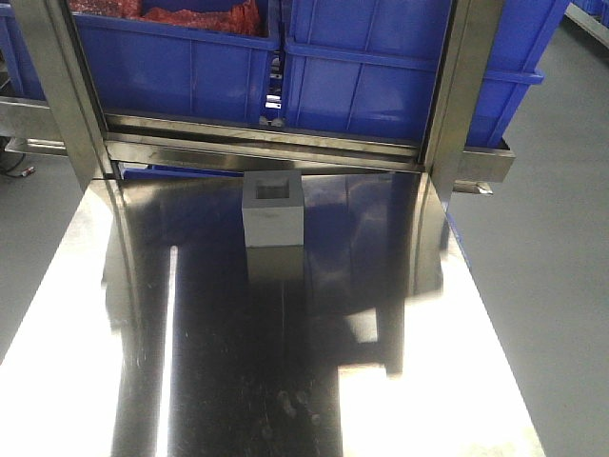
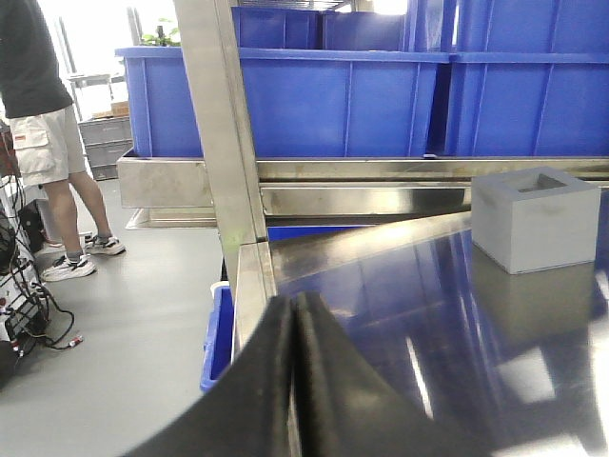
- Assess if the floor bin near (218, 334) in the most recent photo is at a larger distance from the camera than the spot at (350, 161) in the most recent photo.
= Yes
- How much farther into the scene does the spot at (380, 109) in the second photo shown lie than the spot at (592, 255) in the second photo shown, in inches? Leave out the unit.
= 9.1
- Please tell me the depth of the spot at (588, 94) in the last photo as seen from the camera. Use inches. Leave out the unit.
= 27.7
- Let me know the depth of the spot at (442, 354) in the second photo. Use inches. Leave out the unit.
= 14.2
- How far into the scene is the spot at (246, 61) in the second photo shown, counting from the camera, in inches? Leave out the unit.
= 25.6
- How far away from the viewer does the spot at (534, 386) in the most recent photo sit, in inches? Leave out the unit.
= 12.5
